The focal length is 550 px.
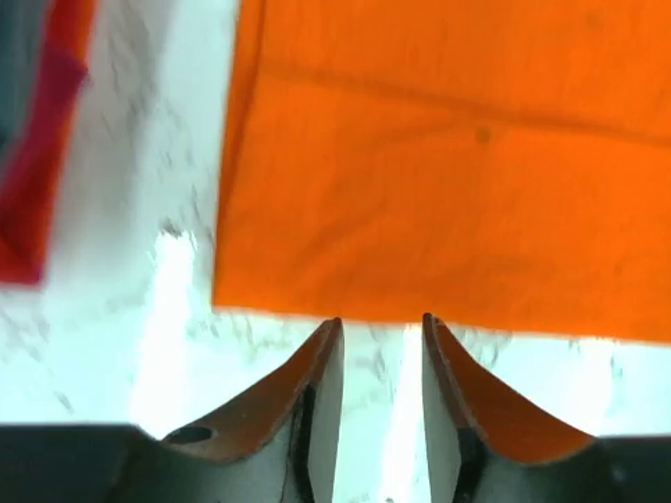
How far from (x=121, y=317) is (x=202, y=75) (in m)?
0.112

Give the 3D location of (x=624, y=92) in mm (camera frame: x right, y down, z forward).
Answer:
(148, -82, 267)

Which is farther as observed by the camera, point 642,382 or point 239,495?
point 642,382

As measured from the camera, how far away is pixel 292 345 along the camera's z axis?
0.255 m

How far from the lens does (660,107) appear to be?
269 mm

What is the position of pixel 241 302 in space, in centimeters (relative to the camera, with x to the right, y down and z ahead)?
(-4.2, 2.3, 24.9)

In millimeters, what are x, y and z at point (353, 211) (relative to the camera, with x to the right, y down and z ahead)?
(9, -18, 253)

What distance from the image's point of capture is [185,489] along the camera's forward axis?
0.044 m

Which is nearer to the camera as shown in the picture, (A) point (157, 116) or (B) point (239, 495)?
(B) point (239, 495)

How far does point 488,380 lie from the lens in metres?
0.098

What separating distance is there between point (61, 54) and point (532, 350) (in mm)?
244

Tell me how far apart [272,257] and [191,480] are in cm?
20.6

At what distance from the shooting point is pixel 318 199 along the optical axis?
251 millimetres

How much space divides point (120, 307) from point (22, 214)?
0.053 metres

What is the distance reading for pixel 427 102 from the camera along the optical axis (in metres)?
0.255

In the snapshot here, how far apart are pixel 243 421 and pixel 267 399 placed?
0.42 inches

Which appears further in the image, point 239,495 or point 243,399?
point 243,399

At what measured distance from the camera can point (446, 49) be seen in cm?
25.5

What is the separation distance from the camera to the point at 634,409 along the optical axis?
0.278 meters

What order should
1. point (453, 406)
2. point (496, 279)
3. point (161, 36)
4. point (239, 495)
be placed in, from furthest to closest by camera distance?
point (496, 279), point (161, 36), point (453, 406), point (239, 495)

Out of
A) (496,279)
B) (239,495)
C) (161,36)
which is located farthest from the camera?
(496,279)

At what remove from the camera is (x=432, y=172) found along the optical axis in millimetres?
257

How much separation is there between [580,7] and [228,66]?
6.83 inches
